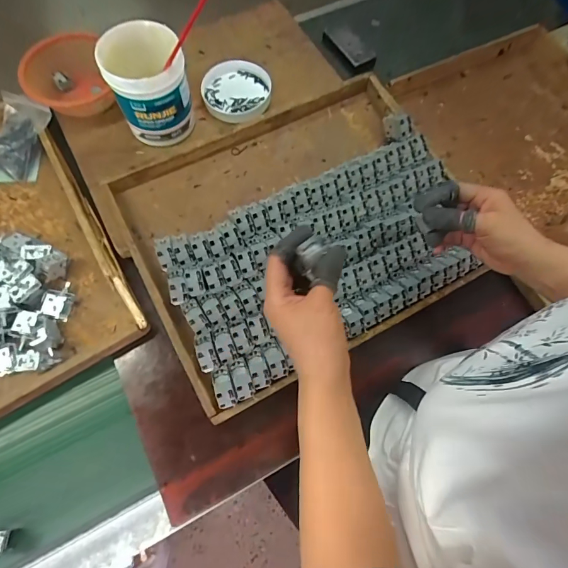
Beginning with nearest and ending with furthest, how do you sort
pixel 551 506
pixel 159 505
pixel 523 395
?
pixel 551 506 → pixel 523 395 → pixel 159 505

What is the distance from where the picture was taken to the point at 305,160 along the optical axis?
2.056 feet

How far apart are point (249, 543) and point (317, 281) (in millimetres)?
1031

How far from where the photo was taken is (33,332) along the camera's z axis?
513mm

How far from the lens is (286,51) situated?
27.91 inches

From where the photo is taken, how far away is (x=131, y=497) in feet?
1.597

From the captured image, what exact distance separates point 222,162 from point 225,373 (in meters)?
0.345

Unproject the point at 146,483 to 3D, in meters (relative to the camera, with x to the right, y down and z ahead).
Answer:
(-0.184, 0.267, 0.491)

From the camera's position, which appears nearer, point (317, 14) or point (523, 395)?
point (523, 395)

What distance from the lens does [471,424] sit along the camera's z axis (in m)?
0.227

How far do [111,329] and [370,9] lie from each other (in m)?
0.826

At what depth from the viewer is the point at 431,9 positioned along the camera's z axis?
78.2 cm

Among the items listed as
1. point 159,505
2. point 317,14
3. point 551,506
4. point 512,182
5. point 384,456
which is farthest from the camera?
point 317,14

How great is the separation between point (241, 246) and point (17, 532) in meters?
0.464

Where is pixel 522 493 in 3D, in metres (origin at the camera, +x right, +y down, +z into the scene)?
(0.106, 0.093, 0.163)

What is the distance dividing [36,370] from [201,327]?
23.0cm

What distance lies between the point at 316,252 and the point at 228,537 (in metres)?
1.036

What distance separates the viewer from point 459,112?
0.698 m

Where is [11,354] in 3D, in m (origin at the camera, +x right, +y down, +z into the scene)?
(-0.375, 0.097, 0.505)

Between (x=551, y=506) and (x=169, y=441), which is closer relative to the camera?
(x=551, y=506)

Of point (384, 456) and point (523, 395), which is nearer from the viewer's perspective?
point (523, 395)

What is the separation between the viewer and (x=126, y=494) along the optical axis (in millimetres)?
488

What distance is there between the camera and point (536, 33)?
706 millimetres
